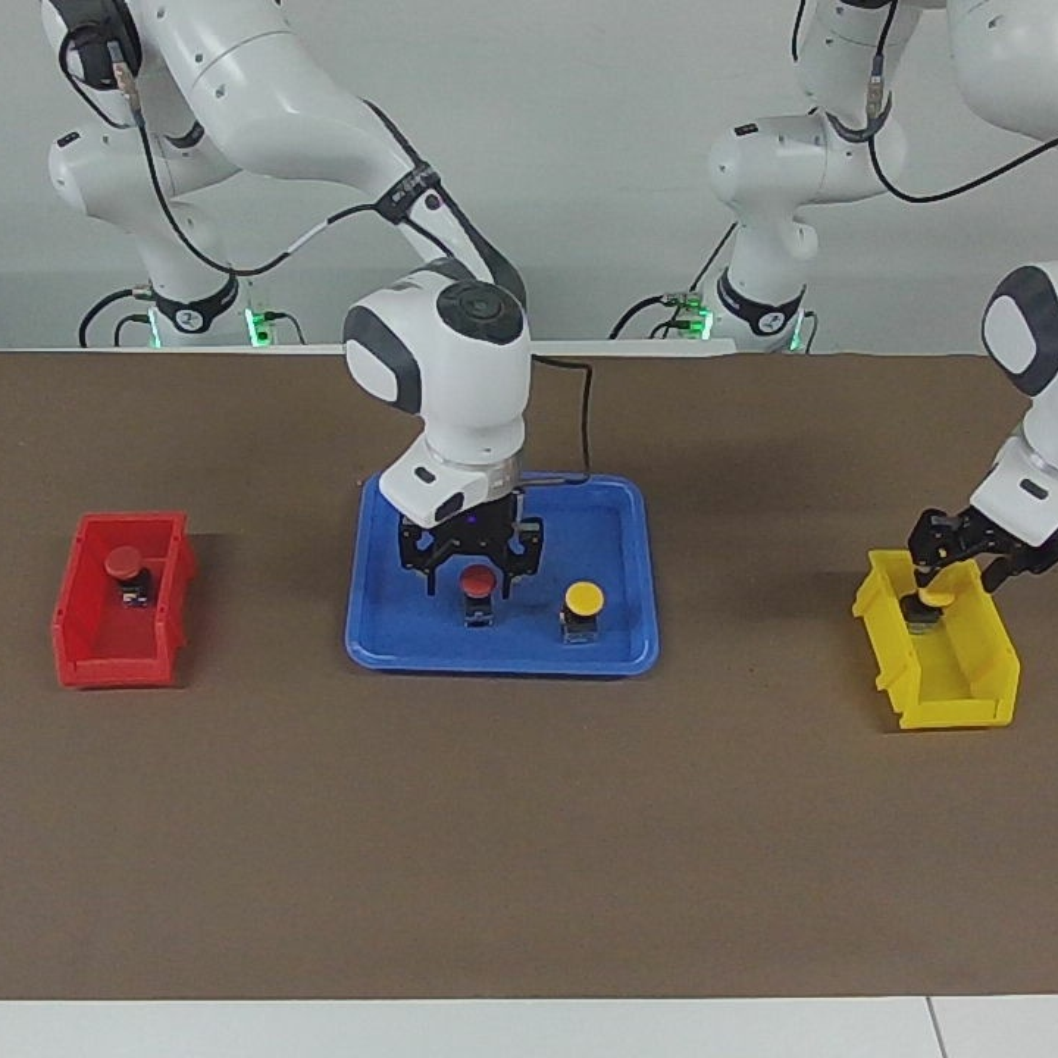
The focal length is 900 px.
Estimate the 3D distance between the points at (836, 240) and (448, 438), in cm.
144.2
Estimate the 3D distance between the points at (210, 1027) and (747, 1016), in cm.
46.0
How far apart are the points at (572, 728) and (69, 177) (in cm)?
86.4
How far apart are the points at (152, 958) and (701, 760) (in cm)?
54.9
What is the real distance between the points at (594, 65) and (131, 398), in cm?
98.0
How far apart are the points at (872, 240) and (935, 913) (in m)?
1.462
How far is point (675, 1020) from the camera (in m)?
0.775
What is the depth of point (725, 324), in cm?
134.7
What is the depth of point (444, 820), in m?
0.872
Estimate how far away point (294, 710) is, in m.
0.938
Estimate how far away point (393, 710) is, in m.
0.940
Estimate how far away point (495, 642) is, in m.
0.988
